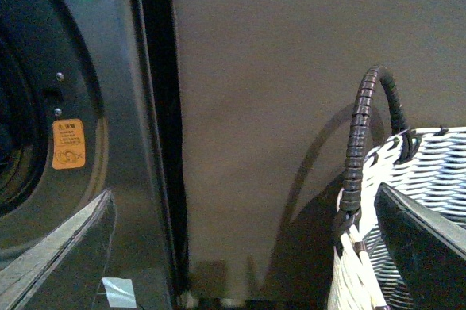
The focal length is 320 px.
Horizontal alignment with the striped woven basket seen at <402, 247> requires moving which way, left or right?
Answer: right
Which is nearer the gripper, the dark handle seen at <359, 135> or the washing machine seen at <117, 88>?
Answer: the dark handle
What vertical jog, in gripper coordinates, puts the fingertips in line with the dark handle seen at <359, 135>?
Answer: 1.5 inches down
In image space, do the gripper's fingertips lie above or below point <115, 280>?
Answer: above
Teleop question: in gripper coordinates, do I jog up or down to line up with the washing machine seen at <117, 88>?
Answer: down
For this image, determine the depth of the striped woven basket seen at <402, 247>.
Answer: 3.3 inches
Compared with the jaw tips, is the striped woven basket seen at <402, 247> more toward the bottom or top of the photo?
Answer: bottom
